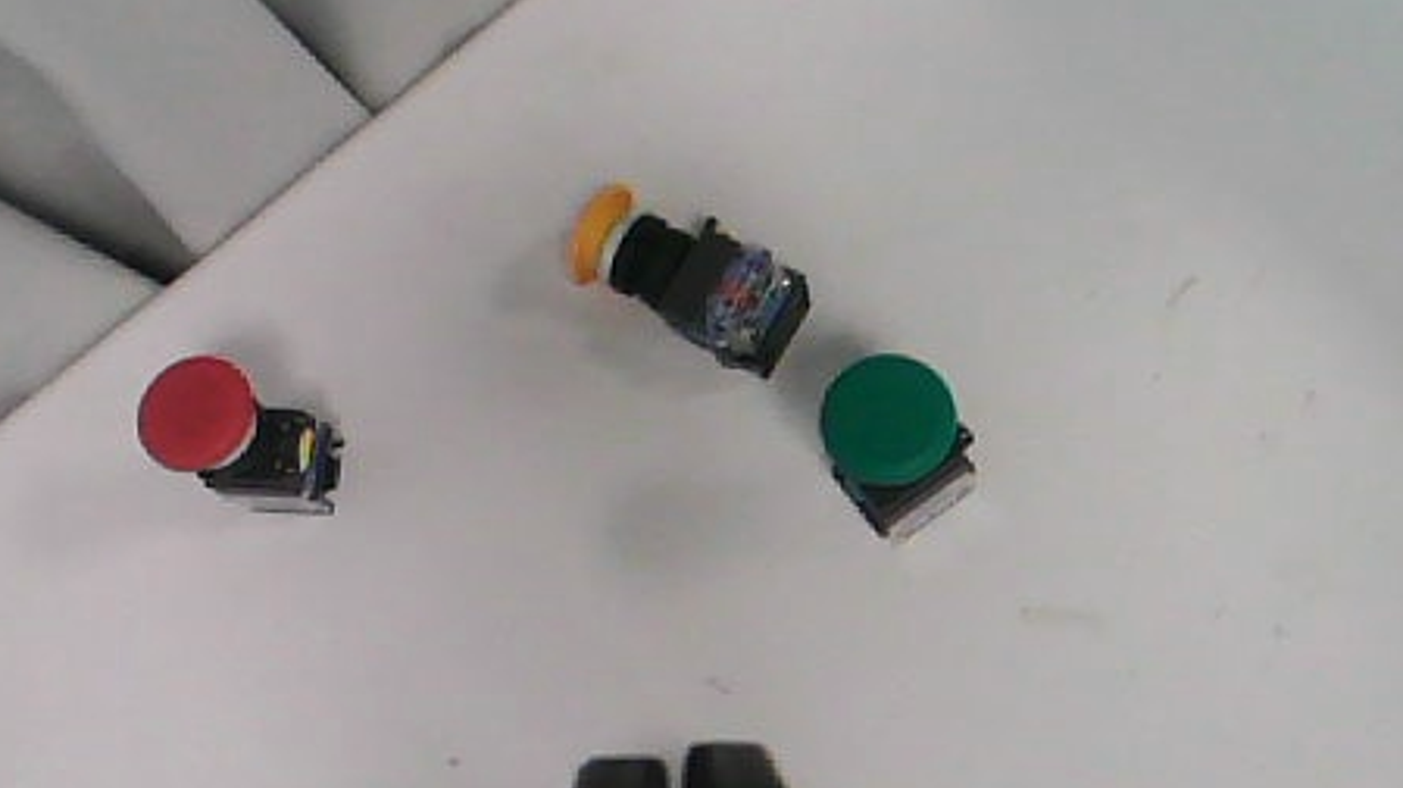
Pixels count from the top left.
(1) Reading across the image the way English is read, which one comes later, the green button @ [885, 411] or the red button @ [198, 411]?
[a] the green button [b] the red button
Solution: a
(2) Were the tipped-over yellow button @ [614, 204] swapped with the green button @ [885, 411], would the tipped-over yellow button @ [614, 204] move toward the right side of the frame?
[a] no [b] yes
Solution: b
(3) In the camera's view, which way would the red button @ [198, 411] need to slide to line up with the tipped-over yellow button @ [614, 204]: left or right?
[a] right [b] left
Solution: a
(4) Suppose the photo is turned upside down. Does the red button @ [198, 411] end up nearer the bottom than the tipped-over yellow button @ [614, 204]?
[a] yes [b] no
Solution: b
